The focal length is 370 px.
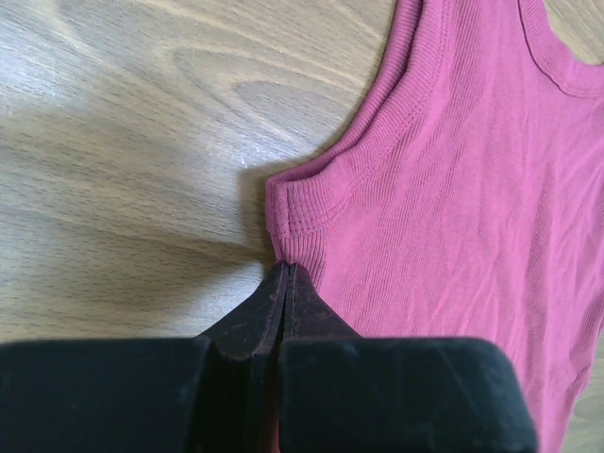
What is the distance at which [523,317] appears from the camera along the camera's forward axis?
0.27 meters

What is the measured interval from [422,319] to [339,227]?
0.09 m

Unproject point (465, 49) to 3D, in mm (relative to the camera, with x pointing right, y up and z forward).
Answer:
(80, 90, 181)

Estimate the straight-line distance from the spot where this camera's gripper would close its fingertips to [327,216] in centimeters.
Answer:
3.1

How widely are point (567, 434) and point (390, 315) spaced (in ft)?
1.01

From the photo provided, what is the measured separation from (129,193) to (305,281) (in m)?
0.07

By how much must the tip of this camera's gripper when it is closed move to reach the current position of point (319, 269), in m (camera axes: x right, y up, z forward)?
(0.012, -0.001, 0.016)

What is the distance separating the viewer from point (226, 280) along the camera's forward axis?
156 mm

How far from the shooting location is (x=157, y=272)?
14.2 centimetres

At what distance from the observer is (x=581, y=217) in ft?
0.92

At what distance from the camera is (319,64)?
152 mm

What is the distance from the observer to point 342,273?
18.1cm

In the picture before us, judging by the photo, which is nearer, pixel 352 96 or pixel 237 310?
pixel 237 310

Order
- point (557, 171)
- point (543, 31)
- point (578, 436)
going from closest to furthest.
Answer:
1. point (543, 31)
2. point (557, 171)
3. point (578, 436)

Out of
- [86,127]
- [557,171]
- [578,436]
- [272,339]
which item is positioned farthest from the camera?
[578,436]

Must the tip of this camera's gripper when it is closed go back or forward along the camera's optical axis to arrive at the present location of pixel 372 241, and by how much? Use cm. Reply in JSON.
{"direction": "forward", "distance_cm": 3.8}

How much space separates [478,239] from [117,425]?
0.755ft

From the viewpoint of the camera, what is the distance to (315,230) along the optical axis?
0.16 m

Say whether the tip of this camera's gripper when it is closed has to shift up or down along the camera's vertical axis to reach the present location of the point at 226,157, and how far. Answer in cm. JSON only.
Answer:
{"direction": "up", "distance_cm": 4.5}

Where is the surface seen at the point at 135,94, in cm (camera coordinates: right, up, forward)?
(-5.7, 4.6, 12.4)

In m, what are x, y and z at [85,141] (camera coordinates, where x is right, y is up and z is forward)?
(-0.072, 0.030, 0.121)

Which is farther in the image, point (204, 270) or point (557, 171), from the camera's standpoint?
point (557, 171)

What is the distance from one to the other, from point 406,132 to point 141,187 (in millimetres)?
120

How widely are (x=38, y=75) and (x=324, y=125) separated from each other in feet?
0.33

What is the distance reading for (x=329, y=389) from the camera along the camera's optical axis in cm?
3.1

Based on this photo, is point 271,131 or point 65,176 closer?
point 65,176

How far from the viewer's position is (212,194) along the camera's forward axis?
14.5cm
